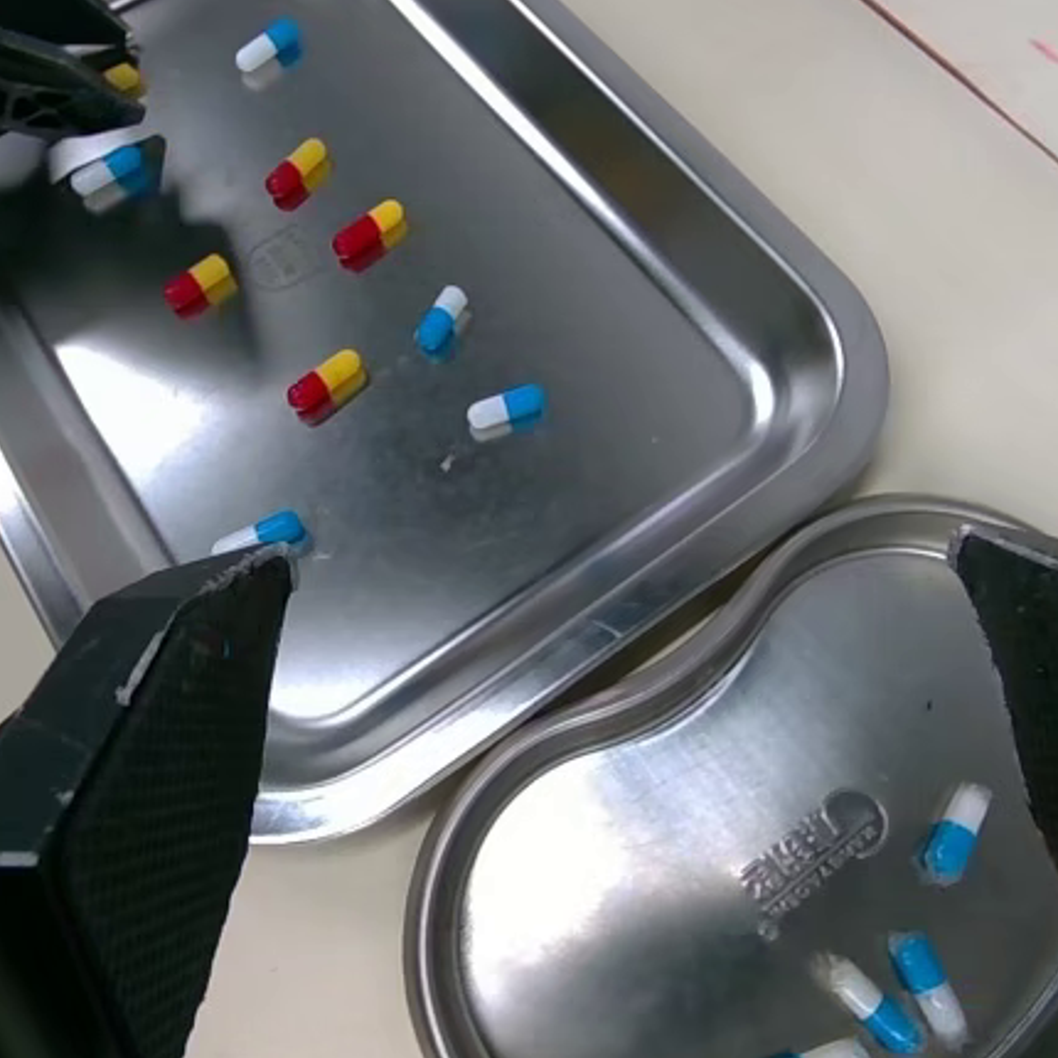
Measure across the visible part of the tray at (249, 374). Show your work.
Real size ≈ 21.3 cm
Edges: (19, 571), (616, 62)
Apparent size = √((616 - 19)² + (571 - 62)²) = 785 px
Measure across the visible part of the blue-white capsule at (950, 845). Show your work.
Real size ≈ 2.4 cm
Edges: (933, 881), (980, 786)
Apparent size = √((980 - 933)² + (881 - 786)²) = 106 px
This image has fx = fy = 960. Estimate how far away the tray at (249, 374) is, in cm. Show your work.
Distance = focal length × real size / apparent size = 960 × 21.3 / 785 = 26.0 cm
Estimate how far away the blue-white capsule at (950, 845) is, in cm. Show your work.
Distance = focal length × real size / apparent size = 960 × 2.4 / 106 = 21.7 cm
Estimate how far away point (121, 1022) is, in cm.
6.3
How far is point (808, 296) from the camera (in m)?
0.247
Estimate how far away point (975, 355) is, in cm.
25.9
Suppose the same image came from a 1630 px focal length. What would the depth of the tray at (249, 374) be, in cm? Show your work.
Distance = focal length × real size / apparent size = 1630 × 21.3 / 785 = 44.2 cm
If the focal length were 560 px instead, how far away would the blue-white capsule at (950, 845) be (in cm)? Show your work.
Distance = focal length × real size / apparent size = 560 × 2.4 / 106 = 12.7 cm
